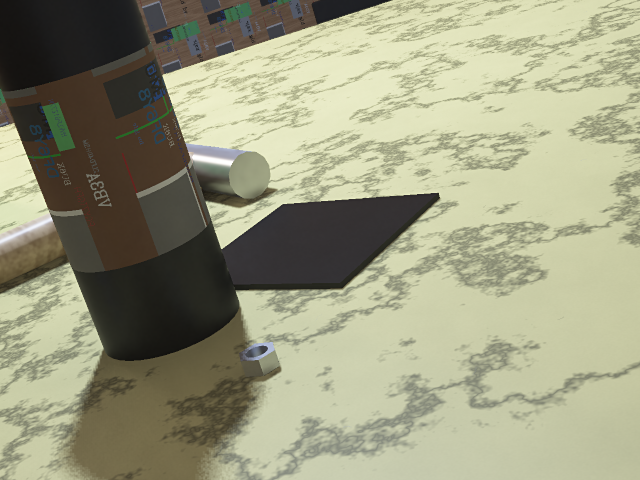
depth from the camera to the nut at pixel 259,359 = 36.6 cm
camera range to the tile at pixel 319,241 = 47.6 cm
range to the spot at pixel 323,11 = 310.3 cm
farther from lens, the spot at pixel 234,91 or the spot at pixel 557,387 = the spot at pixel 234,91
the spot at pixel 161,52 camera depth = 292.0 cm
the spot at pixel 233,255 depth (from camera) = 49.2 cm
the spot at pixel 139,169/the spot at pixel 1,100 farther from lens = the spot at pixel 1,100
